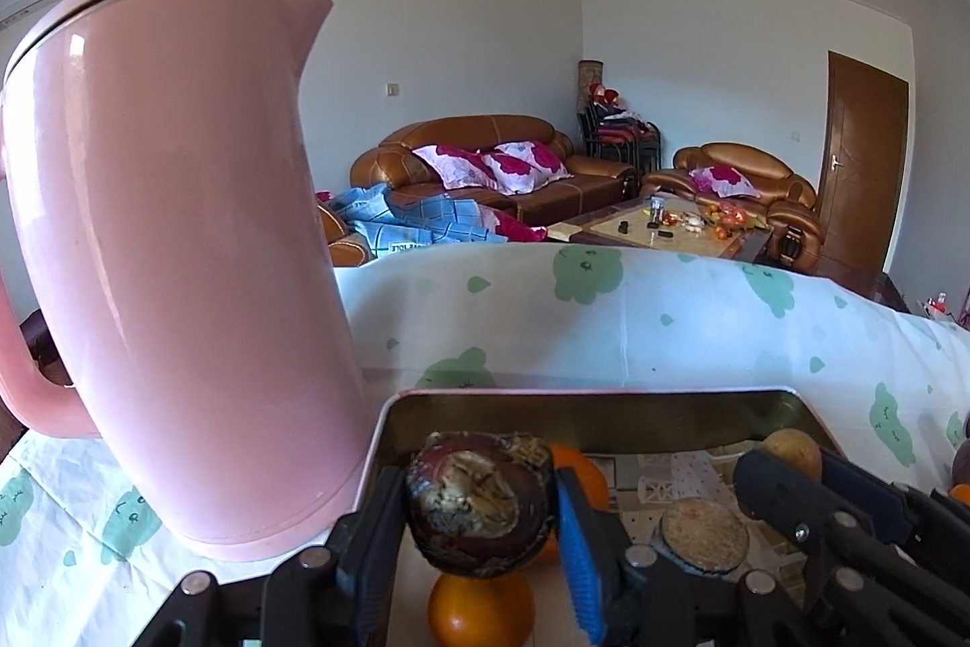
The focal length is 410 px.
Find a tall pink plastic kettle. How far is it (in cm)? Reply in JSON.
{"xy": [147, 273], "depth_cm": 9.1}
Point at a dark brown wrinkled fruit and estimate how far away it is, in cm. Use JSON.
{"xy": [480, 492], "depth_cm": 10.0}
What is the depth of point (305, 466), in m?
0.154
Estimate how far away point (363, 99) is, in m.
2.094
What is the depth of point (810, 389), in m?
0.208
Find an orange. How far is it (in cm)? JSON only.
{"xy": [480, 620], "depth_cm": 10.7}
